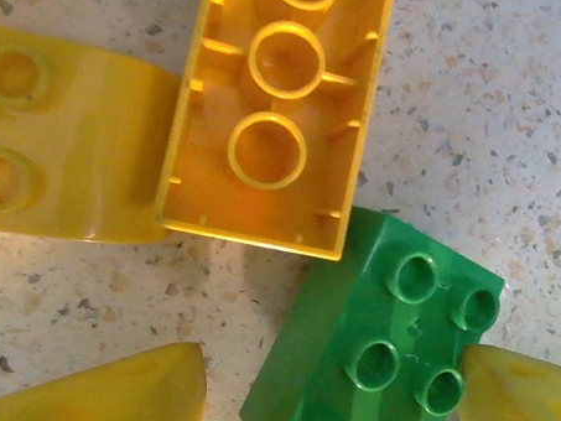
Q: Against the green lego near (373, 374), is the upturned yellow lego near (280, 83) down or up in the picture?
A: Up
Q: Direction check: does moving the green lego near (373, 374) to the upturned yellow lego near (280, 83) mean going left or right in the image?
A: Left
